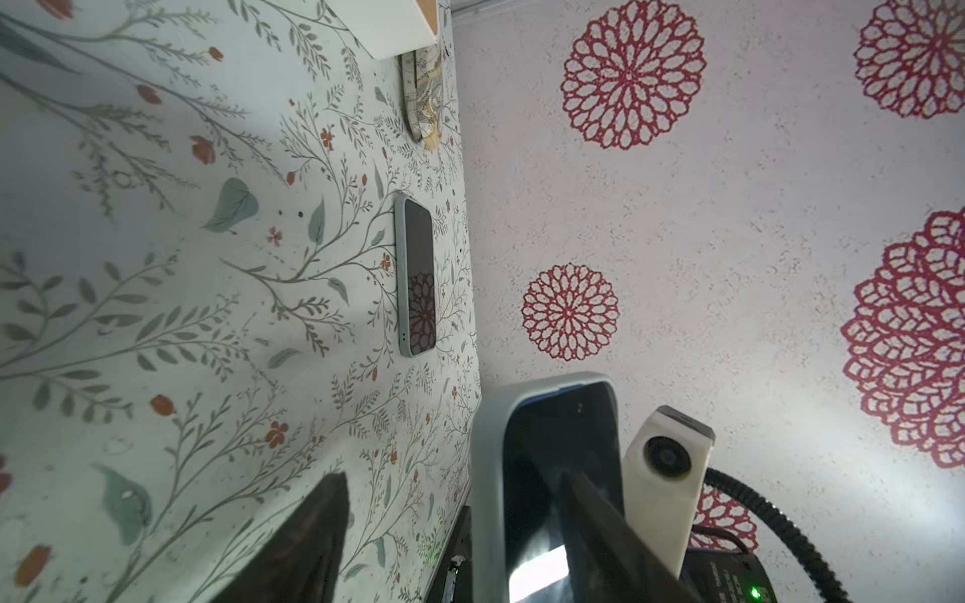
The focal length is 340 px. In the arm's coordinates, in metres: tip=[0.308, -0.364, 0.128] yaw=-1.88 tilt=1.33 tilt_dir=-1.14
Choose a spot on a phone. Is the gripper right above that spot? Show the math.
Phone: pixel (413, 218)
Where the gripper would land: (459, 489)
Gap right in the picture: about 0.179 m (measured in the arm's xy plane; from this camera angle, the point appears left of the landing spot)
Gap up in the picture: about 0.181 m
Picture right, in the arm's axes = (cos(yaw), sin(yaw)) = (cos(-1.88), sin(-1.88)) = (-0.304, -0.953)
Picture up, in the arm's axes = (-sin(yaw), cos(yaw)) = (0.953, -0.304)
Move = gap right * picture right + gap up * picture up = 0.179 * (-0.304, -0.953) + 0.181 * (0.953, -0.304) = (0.118, -0.226) m
Target = tip + move = (0.308, -0.364) + (0.118, -0.226) = (0.426, -0.590) m
Length of the move = sqrt(0.118^2 + (-0.226)^2) = 0.255 m
Lined up (within 0.02 m)? 0.255 >= 0.02, so no
